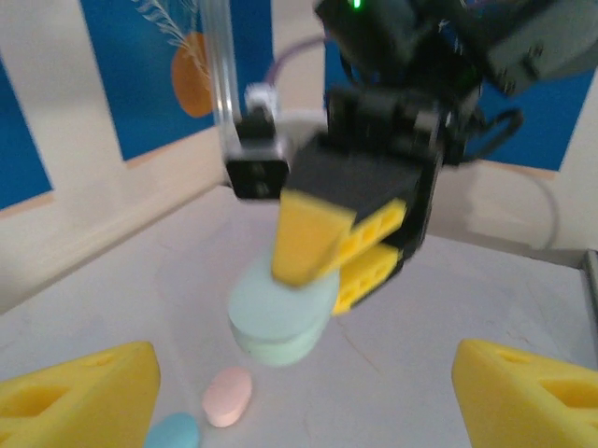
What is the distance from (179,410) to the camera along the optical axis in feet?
1.227

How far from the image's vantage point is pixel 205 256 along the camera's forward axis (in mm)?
611

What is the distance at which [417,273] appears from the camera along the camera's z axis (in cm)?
56.0

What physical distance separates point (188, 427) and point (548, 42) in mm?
391

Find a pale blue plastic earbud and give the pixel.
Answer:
[172, 431]

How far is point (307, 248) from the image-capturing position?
152 millimetres

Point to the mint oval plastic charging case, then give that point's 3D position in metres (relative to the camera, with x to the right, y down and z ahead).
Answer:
(280,317), at (-0.007, 0.037, 0.143)

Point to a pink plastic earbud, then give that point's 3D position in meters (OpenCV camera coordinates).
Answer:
[227, 395], at (-0.072, 0.172, 0.361)

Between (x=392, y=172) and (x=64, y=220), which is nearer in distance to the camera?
(x=392, y=172)

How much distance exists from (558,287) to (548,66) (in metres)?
0.456

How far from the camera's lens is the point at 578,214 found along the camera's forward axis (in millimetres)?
594

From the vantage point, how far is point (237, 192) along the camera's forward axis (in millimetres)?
245

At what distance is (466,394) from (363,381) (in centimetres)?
33.5

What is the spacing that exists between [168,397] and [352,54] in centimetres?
37.3

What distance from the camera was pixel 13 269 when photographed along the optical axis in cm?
52.2

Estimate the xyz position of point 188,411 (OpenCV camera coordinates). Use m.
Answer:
(-0.114, 0.194, 0.373)

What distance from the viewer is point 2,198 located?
1.611 ft

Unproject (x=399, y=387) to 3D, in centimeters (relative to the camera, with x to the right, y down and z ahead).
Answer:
(10.7, 17.8, 39.2)

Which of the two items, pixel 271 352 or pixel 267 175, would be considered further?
pixel 267 175

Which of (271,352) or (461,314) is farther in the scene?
(461,314)
